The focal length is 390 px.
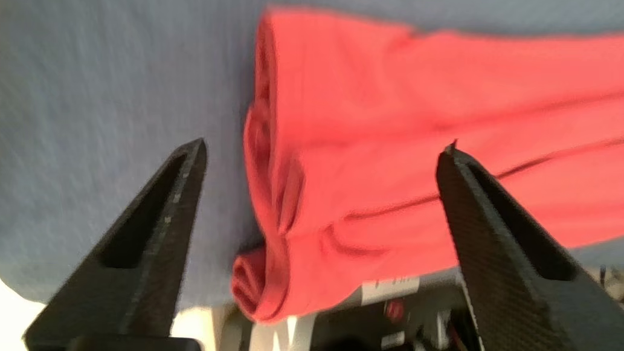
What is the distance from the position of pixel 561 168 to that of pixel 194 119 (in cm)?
22.3

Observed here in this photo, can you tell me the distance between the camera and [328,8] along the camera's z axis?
7.58 inches

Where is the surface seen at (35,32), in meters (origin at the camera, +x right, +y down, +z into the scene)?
(-0.122, -0.063, 0.164)

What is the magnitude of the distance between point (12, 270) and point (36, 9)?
12.5 centimetres

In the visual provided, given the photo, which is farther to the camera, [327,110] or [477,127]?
[477,127]

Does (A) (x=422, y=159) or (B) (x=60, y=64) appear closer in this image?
(B) (x=60, y=64)

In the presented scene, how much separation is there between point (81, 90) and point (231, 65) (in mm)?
66

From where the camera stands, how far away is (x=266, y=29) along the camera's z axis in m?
0.164

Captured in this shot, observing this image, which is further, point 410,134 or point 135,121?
point 410,134

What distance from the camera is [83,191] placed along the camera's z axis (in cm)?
17.3

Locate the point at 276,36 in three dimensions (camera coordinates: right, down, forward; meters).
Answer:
(-0.015, -0.057, 0.159)

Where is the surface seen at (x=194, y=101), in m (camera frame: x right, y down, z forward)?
(-0.053, -0.033, 0.174)

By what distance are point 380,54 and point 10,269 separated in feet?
0.694

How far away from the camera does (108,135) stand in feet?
0.557

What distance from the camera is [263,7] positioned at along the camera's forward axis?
0.180 meters

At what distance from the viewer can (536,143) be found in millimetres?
237

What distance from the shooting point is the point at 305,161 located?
0.552ft

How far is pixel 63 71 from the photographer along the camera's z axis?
0.539 feet

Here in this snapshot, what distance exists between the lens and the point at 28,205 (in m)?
0.171

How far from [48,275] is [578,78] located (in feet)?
1.058
